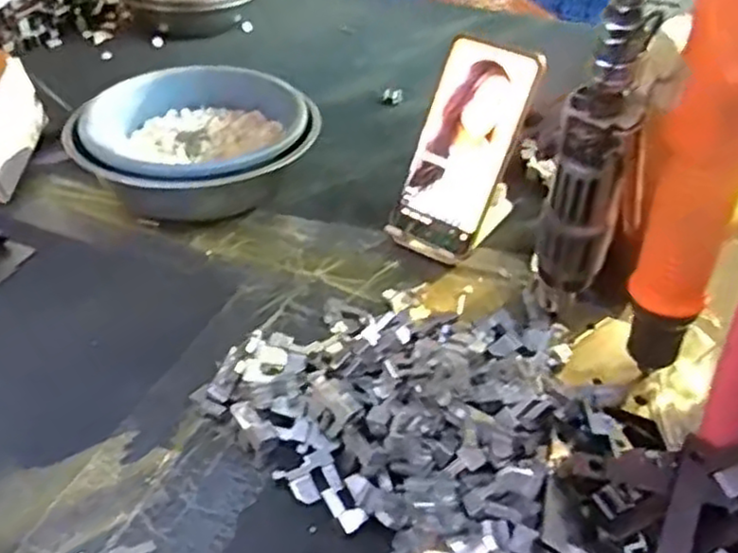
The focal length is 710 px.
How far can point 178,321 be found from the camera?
52.4cm

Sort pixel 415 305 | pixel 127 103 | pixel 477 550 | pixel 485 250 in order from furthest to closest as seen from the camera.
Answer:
1. pixel 127 103
2. pixel 485 250
3. pixel 415 305
4. pixel 477 550

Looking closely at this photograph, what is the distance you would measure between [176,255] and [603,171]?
359 millimetres

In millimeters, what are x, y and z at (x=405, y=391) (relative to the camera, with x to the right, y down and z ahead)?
(22, 70, 432)

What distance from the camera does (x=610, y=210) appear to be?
0.416 meters

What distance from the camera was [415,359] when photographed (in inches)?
17.82

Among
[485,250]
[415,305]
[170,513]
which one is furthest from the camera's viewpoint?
[485,250]

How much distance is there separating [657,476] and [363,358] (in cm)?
18.5

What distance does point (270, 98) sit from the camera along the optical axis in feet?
2.380

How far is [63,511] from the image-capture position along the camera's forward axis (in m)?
0.394

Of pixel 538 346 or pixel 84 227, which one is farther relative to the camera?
pixel 84 227

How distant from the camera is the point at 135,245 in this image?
1.983 ft

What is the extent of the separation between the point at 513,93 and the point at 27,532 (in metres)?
0.436

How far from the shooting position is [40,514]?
0.393 meters

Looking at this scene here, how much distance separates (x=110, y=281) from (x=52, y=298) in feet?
0.150

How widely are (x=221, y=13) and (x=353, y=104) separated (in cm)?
27.2

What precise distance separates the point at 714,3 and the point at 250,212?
16.34 inches

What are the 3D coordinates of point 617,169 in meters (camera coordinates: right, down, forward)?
(0.135, -0.058, 0.390)

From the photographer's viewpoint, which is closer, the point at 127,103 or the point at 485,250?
the point at 485,250

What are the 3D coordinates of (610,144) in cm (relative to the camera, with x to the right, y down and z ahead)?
(12.1, -6.7, 36.1)

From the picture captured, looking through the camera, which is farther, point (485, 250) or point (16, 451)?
point (485, 250)

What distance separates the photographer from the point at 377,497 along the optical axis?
0.391m

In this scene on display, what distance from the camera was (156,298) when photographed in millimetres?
544
